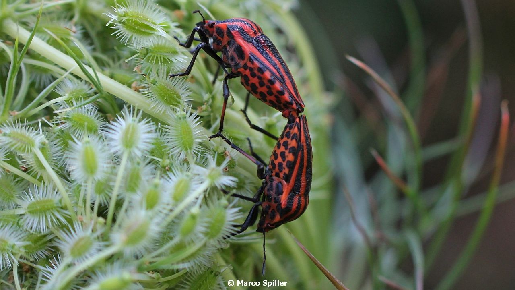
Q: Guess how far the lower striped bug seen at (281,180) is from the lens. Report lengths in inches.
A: The lower striped bug seen at (281,180) sits 1.7 inches from the camera.
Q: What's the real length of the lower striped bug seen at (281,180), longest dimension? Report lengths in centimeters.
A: At full length, the lower striped bug seen at (281,180) measures close to 1.3 centimeters.
